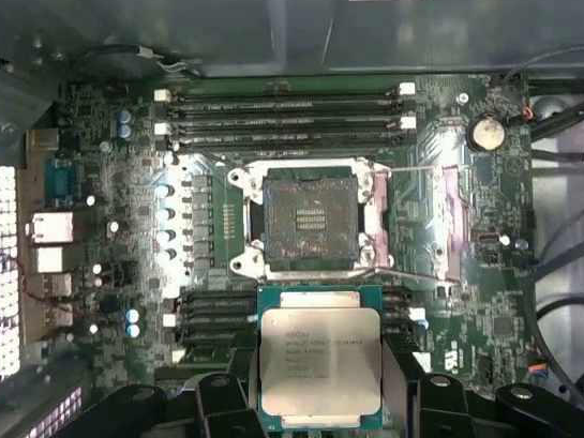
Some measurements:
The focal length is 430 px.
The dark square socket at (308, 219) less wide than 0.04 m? no
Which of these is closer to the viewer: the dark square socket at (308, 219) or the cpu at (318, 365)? the cpu
